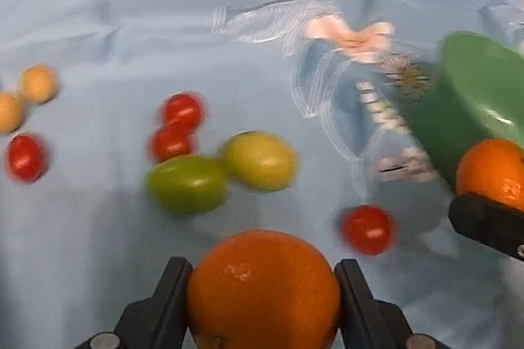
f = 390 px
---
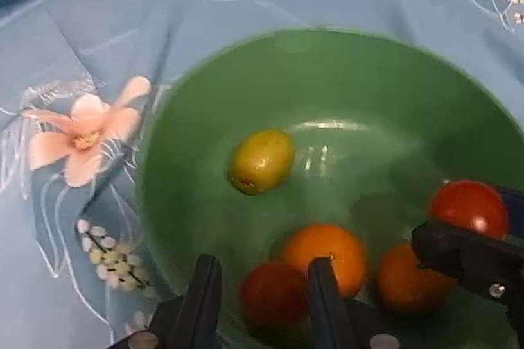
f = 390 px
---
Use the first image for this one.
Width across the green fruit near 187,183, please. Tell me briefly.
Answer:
I'd estimate 45 mm.
